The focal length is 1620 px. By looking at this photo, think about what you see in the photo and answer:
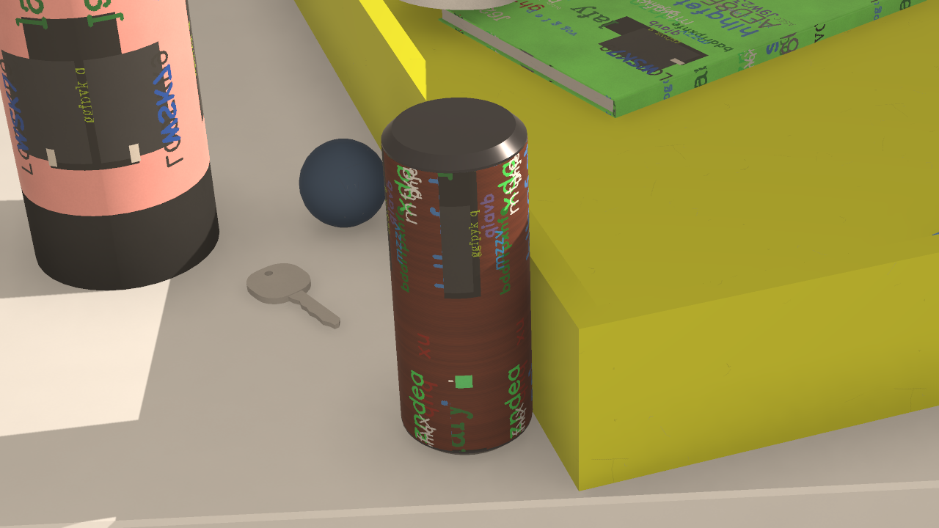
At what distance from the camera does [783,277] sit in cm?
60.0

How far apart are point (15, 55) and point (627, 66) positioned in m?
0.349

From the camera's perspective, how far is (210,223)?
770 millimetres

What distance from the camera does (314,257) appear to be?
0.767 metres

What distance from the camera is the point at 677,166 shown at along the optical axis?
2.698 ft

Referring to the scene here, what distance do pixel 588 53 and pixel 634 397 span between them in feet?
1.166

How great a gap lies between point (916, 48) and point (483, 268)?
44.2 centimetres

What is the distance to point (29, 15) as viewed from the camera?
2.222 feet

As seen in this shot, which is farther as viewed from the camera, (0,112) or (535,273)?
(0,112)

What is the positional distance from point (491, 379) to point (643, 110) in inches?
11.88

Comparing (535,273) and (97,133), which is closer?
(535,273)

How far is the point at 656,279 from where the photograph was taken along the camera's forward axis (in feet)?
2.408

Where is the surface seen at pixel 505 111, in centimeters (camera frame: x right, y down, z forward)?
(1.3, -5.6, 59.3)

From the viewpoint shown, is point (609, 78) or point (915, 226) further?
point (609, 78)

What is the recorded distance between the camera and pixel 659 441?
61.6 cm

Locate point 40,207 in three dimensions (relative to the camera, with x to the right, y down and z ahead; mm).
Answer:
(-195, -25, 736)

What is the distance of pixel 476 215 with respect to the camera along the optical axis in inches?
22.67
